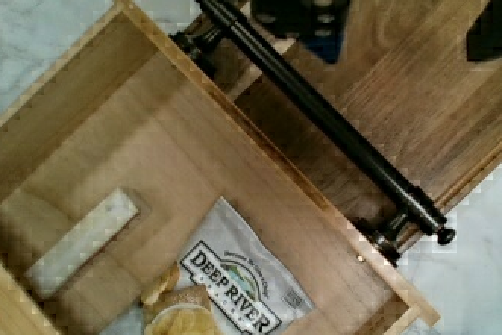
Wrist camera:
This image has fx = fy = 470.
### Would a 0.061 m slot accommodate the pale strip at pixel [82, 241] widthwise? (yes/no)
Yes

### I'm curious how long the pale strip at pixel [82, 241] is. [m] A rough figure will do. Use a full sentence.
In the real world, the longest dimension of the pale strip at pixel [82, 241] is about 0.12 m.

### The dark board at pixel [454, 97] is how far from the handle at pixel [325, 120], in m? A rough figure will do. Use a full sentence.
A straight line from the handle at pixel [325, 120] to the dark board at pixel [454, 97] would be 0.14 m long.

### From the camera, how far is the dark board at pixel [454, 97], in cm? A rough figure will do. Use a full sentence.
The camera sees the dark board at pixel [454, 97] at a depth of 45 cm.

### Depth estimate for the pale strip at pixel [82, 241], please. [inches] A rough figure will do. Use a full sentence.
The camera sees the pale strip at pixel [82, 241] at a depth of 16 in.

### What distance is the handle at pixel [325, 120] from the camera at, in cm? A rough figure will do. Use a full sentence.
The depth of the handle at pixel [325, 120] is 39 cm.

